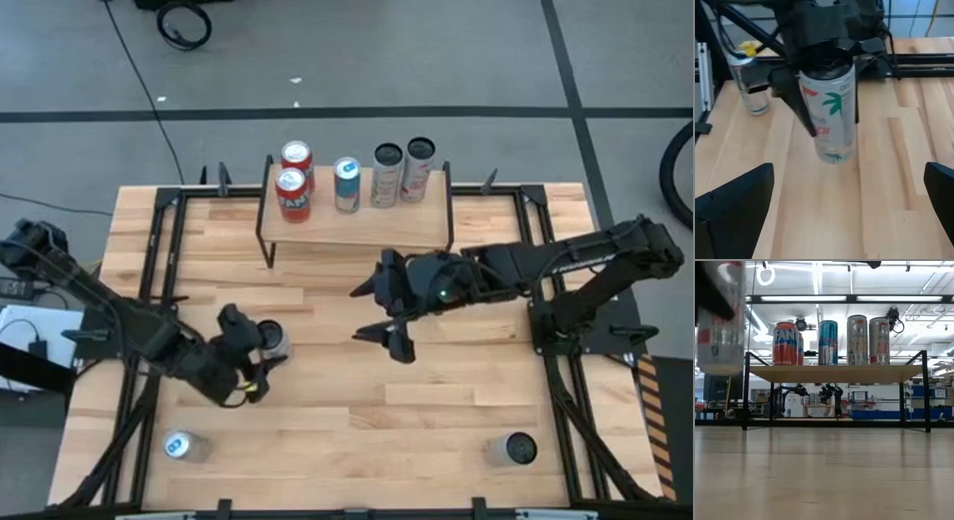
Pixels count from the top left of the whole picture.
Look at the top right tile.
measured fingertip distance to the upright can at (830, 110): 15.3 centimetres.
